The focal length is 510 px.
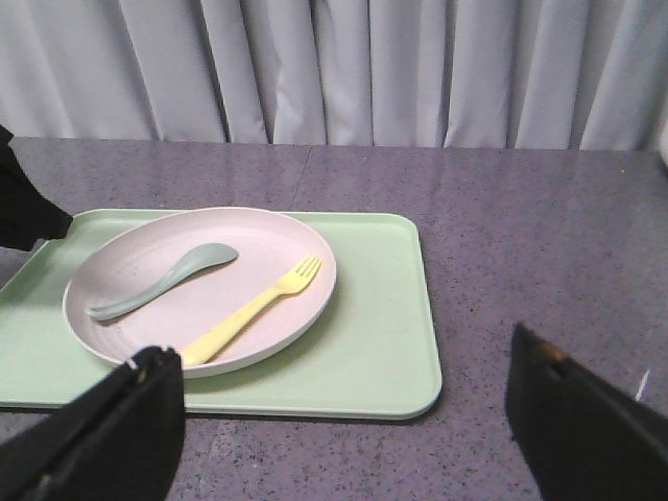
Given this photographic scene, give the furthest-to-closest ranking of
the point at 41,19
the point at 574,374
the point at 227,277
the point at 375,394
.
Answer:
the point at 41,19 > the point at 227,277 > the point at 375,394 > the point at 574,374

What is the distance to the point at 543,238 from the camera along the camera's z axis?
54.6 centimetres

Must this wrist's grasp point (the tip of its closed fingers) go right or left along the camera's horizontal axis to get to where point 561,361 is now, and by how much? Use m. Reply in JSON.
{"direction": "right", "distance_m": 0.040}

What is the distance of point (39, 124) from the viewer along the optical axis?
0.814 m

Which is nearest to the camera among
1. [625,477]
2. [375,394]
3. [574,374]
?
[625,477]

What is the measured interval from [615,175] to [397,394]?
48.2 centimetres

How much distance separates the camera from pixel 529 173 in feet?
2.232

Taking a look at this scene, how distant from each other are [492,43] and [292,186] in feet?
1.058

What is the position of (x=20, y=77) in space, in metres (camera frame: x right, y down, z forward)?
(-0.462, -0.240, 0.773)

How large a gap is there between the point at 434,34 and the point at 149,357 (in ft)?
2.232

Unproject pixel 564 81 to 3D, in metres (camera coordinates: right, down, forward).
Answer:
(0.317, -0.212, 0.703)

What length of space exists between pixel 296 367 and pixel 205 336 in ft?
0.257

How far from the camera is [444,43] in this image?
695 millimetres

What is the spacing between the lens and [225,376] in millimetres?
387

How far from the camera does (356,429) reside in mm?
349

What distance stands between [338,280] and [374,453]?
18.1 centimetres

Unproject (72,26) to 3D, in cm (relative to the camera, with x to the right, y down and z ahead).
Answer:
(-35.7, -29.3, 71.8)

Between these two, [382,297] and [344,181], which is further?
[344,181]

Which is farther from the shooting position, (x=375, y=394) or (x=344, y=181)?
(x=344, y=181)

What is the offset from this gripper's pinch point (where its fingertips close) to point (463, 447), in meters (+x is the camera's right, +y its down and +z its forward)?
(0.084, 0.104, 0.220)

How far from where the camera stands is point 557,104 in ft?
2.368

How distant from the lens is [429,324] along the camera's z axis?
41.7 centimetres

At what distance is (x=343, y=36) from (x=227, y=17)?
15.8cm

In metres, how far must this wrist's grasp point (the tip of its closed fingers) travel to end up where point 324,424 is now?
0.255

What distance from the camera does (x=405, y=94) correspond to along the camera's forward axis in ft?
2.421

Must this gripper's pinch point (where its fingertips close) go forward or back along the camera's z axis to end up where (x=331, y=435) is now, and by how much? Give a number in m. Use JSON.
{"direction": "forward", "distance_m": 0.229}

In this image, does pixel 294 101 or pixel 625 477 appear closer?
pixel 625 477
